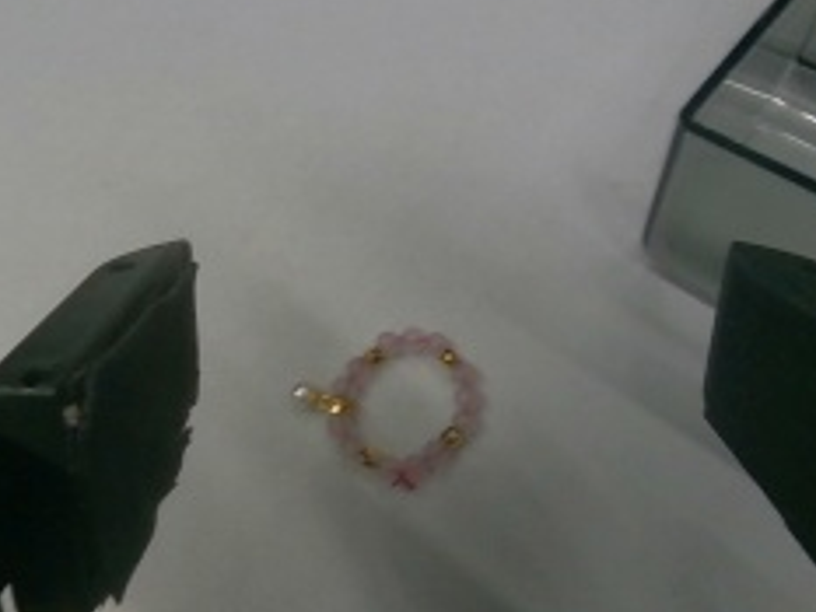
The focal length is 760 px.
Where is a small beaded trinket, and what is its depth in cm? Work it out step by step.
Pixel: (334, 400)
Endpoints: (343, 449), (456, 355)
Apparent size = sqrt((456 - 343)^2 + (449 - 355)^2) = 147 px
Real size ≈ 2.6 cm
Depth = focal length * real size / apparent size = 760 * 2.6 / 147 = 13.4 cm
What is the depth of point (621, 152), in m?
0.162
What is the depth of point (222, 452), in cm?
13.5
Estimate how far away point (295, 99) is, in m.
0.179
